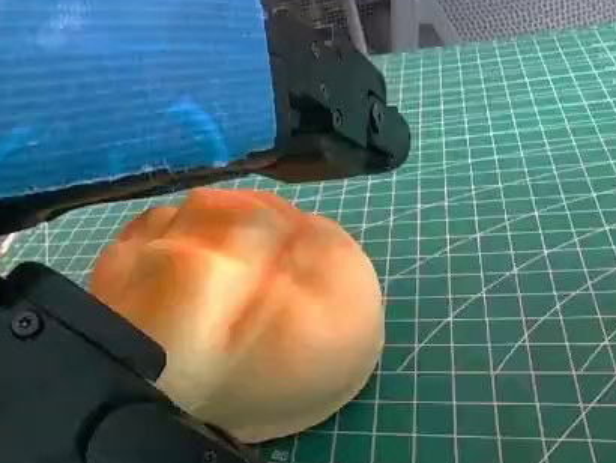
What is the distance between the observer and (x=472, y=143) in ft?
0.793

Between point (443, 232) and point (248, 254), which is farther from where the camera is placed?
point (443, 232)

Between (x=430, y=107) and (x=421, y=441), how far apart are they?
17.5cm

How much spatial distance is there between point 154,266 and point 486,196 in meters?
0.126

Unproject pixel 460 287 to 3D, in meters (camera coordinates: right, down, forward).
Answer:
(0.045, 0.017, 0.177)

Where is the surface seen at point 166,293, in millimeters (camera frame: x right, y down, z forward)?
(-32, 14, 130)

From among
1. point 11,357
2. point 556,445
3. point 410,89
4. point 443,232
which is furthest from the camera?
point 410,89

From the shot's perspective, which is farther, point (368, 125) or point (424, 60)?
point (424, 60)

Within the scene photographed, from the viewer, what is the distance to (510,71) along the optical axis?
0.945 feet

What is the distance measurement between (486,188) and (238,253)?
0.370 ft

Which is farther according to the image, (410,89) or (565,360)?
(410,89)

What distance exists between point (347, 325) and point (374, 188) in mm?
102

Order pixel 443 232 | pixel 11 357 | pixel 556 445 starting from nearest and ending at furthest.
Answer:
pixel 11 357
pixel 556 445
pixel 443 232

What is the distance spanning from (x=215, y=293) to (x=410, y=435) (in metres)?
0.057

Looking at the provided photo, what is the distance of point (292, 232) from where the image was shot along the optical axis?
0.146m

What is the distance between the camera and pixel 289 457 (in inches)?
5.50

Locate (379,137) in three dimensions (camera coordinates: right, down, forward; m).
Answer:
(0.016, -0.021, 0.136)

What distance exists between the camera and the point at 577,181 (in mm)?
209

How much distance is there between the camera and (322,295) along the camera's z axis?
13.5 centimetres

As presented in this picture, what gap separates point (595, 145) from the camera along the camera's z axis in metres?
0.225

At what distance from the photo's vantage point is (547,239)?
0.187m

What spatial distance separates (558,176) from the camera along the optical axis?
21.3 cm

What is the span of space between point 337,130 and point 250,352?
0.050 m
